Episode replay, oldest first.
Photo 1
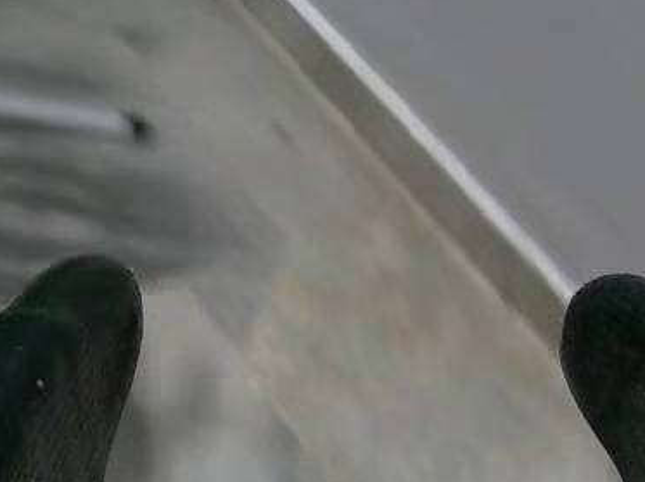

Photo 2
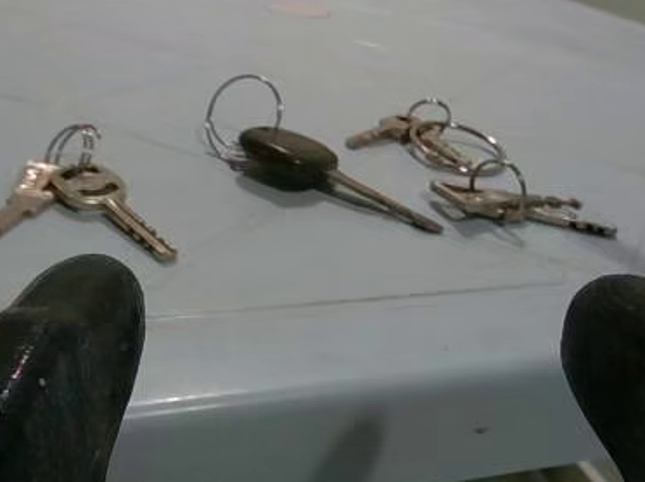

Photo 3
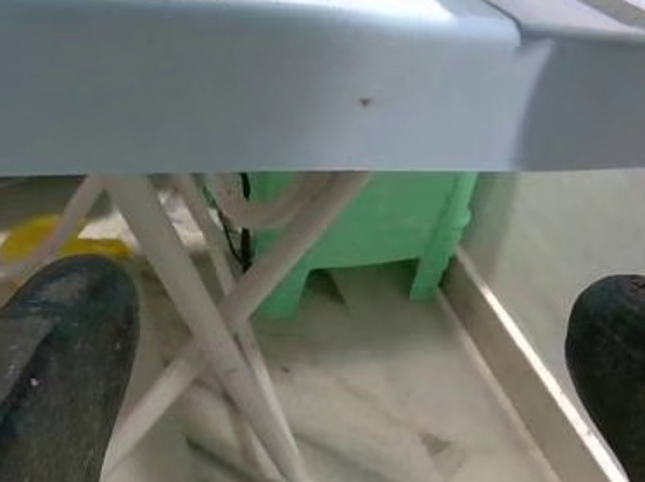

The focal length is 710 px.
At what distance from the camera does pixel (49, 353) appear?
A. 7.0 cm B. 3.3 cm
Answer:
A
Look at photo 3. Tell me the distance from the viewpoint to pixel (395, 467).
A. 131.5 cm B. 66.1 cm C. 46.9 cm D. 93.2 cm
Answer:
D
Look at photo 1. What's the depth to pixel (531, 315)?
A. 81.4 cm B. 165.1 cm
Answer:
A
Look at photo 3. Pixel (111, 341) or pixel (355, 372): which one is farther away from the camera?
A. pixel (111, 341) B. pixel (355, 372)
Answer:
B
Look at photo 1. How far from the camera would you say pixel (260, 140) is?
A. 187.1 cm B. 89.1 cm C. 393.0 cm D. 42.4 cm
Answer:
B
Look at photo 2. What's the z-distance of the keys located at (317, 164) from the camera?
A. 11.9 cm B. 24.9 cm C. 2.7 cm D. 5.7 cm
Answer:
B
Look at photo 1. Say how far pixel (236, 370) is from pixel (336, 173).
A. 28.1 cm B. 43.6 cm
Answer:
A
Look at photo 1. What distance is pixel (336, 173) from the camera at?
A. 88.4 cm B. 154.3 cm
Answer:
A
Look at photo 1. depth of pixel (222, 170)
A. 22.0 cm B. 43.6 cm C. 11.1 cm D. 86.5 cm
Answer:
D
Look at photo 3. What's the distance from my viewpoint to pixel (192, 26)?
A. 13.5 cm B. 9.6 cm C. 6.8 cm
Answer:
A
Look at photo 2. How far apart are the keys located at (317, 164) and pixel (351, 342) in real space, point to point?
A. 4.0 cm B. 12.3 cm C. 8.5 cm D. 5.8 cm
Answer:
C
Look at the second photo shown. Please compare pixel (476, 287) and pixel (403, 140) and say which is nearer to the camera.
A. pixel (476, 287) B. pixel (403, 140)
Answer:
A
